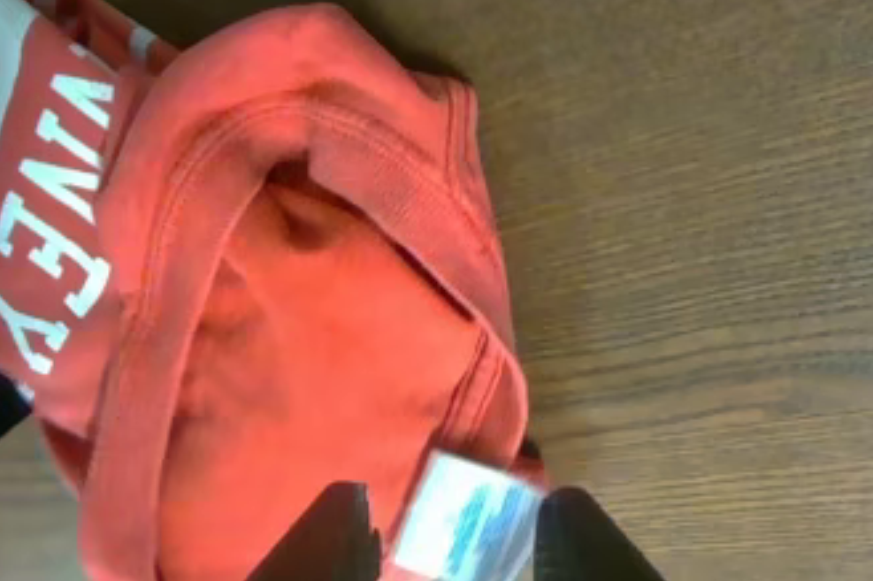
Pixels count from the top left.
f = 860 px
the red fabric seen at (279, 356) distance from lens = 0.226 metres
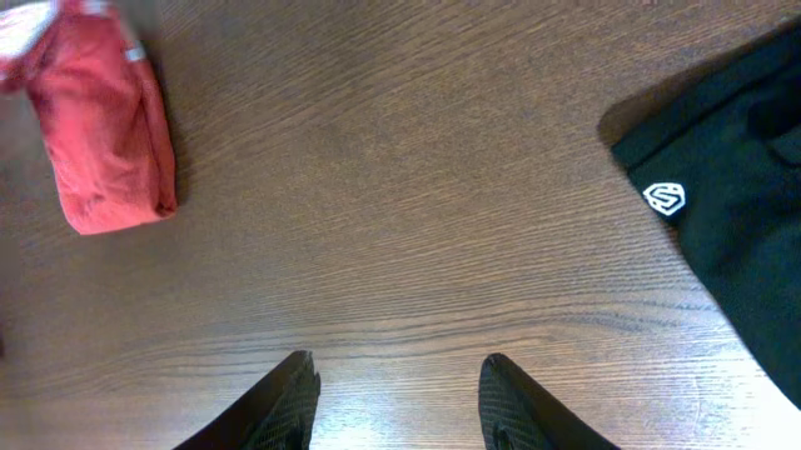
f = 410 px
the small white logo seen at (663, 194) distance from lens = 0.189 metres
